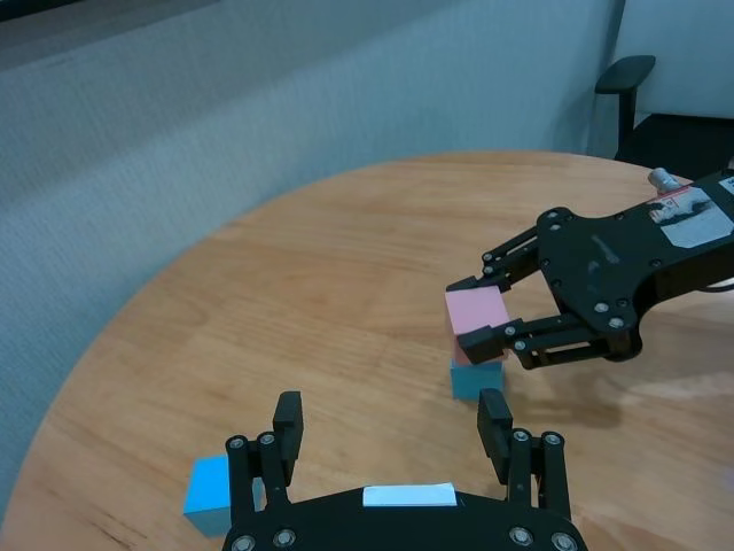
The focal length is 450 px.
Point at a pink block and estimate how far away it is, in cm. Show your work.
Pixel: (473, 309)
Edges: (450, 328), (508, 320)
Size in pixels = sqrt((508 - 450)**2 + (328 - 320)**2) = 59 px
Physical size ~ 3.0 cm
Distance from the camera = focal length * physical size / size in pixels = 450 * 3.0 / 59 = 22.9 cm
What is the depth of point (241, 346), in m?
0.36
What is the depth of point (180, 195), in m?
0.48
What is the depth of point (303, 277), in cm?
41.7
